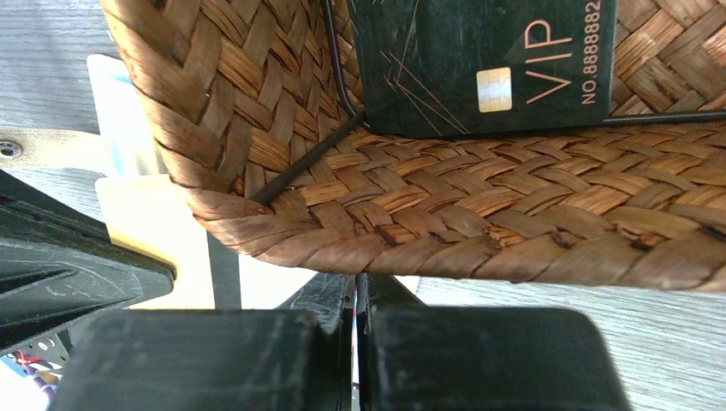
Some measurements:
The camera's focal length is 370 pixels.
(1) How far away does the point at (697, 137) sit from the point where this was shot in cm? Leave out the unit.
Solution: 8.5
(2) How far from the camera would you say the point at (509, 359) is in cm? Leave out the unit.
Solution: 3.2
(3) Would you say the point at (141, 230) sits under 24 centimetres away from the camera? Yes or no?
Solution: yes
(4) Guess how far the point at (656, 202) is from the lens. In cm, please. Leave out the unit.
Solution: 6.0
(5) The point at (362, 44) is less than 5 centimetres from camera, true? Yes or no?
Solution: no
